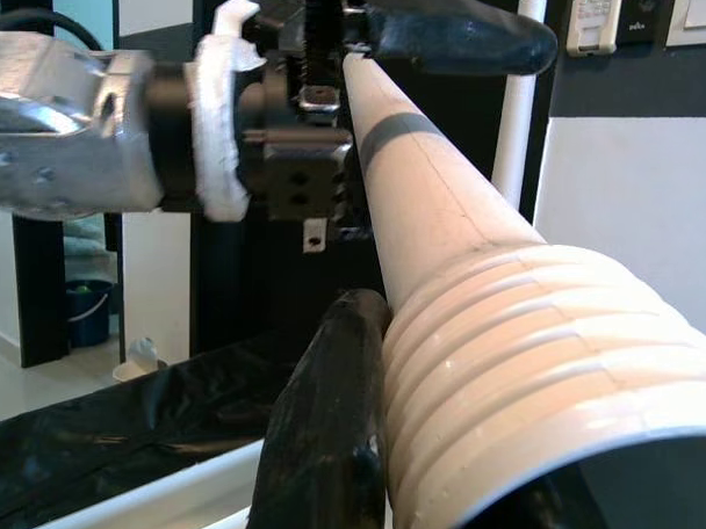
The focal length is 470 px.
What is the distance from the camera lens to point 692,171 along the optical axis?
522 millimetres

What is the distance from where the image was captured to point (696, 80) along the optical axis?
499mm

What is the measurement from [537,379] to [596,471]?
0.015 m

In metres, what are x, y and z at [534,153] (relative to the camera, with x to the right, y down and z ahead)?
(0.244, -0.149, 0.621)

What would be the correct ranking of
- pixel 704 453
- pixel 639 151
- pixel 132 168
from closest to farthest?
pixel 704 453, pixel 132 168, pixel 639 151

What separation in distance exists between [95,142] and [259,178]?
4.9 cm

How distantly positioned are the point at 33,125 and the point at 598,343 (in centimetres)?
14.8

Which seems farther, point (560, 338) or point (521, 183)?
point (521, 183)

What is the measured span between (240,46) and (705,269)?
1.919 feet

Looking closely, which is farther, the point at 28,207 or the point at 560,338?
the point at 28,207

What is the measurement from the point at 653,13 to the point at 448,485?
0.615 m

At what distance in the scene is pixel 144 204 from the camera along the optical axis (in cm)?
15.4

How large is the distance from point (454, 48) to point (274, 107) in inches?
2.21

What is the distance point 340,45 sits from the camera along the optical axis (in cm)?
13.4

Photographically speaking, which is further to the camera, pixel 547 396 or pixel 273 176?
pixel 273 176

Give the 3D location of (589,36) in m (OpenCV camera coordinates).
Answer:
(0.275, -0.265, 0.534)

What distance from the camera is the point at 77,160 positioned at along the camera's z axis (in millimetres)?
138

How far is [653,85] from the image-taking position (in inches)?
20.51

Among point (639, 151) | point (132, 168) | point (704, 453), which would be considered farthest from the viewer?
point (639, 151)

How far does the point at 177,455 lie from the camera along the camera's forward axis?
15.86 inches

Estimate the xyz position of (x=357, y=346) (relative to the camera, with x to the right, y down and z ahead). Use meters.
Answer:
(0.001, 0.012, 0.072)

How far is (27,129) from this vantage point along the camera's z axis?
0.422 feet

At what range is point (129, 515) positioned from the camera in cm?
28.1
